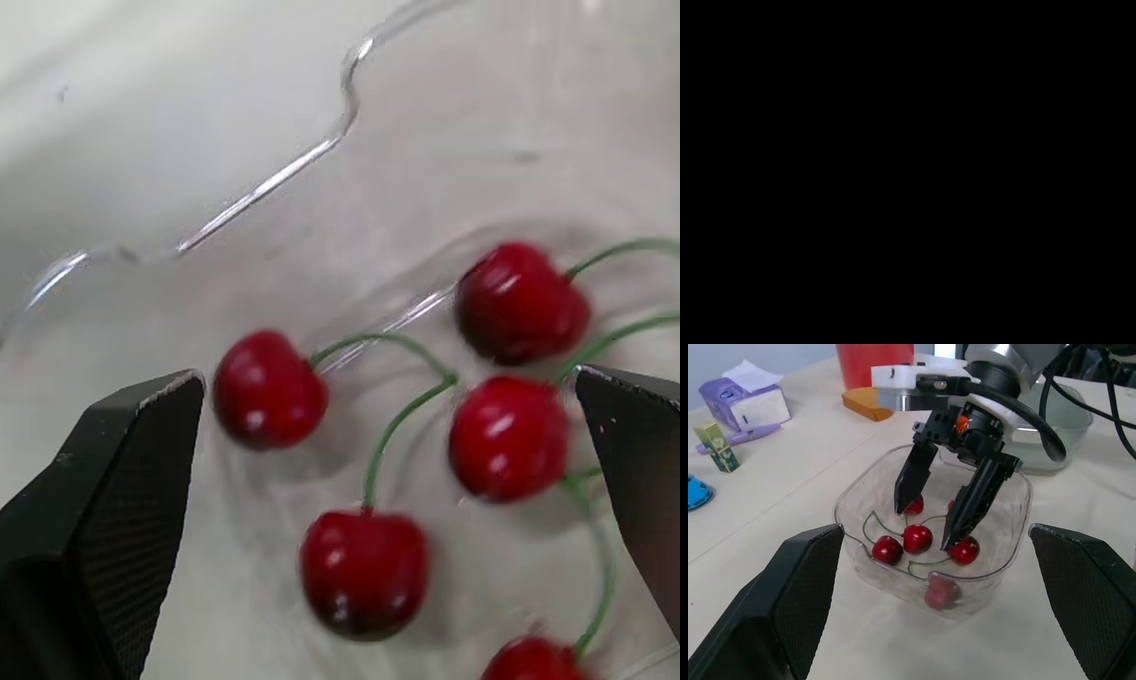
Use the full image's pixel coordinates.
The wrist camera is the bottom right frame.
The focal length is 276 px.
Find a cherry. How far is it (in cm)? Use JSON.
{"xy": [918, 539], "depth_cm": 27.0}
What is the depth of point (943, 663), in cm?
21.0
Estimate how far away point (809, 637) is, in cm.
7.0
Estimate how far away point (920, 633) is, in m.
0.227
